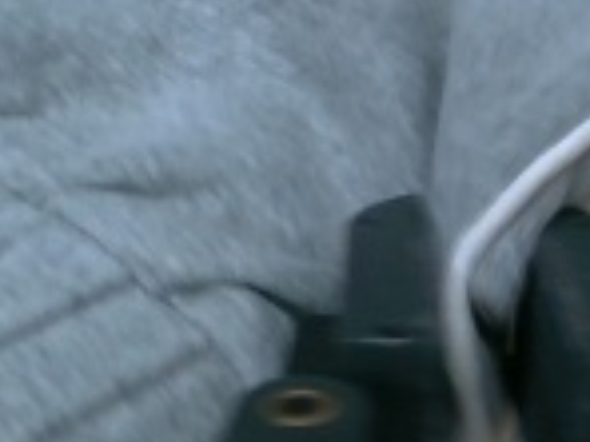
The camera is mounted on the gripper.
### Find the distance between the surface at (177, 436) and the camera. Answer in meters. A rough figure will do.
0.11m

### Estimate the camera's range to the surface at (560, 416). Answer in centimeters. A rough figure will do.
8cm

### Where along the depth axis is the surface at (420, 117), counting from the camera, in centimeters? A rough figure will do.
14cm

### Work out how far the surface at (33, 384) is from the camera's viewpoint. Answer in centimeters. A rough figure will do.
11cm

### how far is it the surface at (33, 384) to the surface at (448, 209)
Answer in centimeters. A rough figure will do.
6cm

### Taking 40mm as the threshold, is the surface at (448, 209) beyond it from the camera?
Yes

